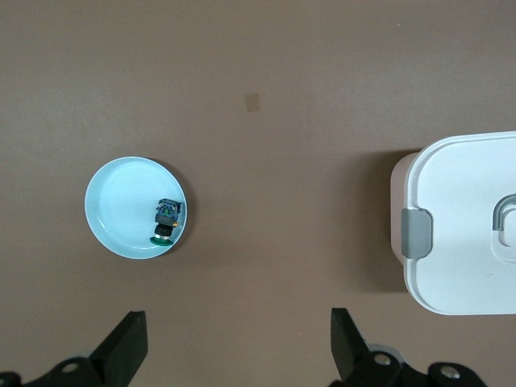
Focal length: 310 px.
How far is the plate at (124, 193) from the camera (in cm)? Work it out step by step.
True size ≈ 18.4 cm
Edges: (135, 157), (135, 258)
Size in pixels = 258 - 157 = 101 px
Depth = focal length * true size / size in pixels = 310 * 18.4 / 101 = 56.5 cm
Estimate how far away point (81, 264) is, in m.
0.60
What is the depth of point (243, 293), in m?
0.59
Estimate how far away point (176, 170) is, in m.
0.56
